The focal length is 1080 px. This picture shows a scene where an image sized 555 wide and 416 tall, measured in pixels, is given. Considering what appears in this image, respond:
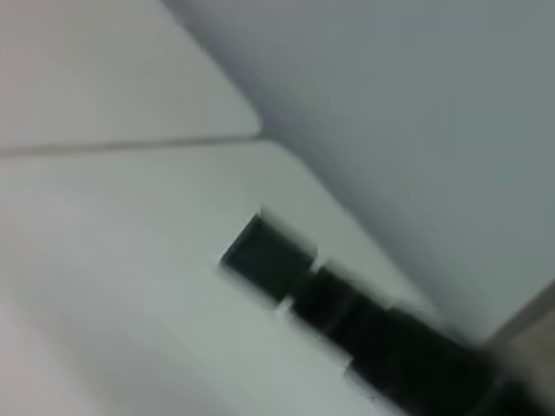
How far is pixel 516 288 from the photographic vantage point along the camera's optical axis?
690mm

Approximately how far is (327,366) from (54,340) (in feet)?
0.544

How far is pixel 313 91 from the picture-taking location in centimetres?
74.0

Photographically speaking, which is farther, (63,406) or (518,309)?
(518,309)

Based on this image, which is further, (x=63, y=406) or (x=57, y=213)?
(x=57, y=213)

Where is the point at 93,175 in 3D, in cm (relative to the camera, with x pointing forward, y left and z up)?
(55.4, 9.1, 1.6)

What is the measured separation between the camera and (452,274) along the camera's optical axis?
2.329 feet

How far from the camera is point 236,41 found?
766 mm

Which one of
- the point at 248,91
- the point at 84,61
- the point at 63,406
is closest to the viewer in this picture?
the point at 63,406

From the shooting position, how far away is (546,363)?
2.367 meters

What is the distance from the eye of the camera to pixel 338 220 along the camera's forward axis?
0.702m

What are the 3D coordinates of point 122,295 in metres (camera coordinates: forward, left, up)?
(0.494, 0.069, -0.039)

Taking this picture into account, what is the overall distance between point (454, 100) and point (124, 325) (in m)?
0.302

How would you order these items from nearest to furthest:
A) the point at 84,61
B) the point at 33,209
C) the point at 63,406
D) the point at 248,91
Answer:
the point at 63,406 < the point at 33,209 < the point at 84,61 < the point at 248,91

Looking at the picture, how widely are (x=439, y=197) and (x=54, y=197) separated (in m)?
0.280

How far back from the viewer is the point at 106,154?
1.896 ft

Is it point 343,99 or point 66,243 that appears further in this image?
point 343,99

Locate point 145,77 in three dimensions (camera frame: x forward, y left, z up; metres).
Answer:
(0.672, 0.079, 0.078)

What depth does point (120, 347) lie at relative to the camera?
18.32 inches

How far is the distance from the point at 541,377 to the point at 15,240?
6.473ft

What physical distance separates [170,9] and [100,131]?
223 millimetres

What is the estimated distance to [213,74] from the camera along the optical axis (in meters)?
0.740

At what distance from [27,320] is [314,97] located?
13.55 inches
